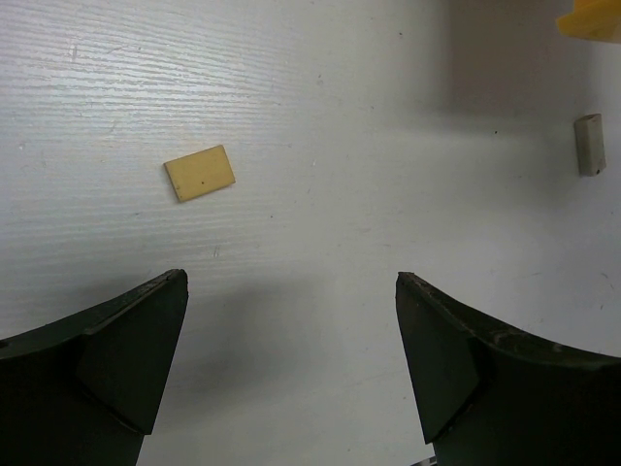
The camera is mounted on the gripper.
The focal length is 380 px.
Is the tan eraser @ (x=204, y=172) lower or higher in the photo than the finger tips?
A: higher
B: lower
A
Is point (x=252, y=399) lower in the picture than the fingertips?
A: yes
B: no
A
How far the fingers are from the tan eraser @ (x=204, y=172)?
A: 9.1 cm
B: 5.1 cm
A
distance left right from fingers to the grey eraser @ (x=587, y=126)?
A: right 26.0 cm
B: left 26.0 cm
A
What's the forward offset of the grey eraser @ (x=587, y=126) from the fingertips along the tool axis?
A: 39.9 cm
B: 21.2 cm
B
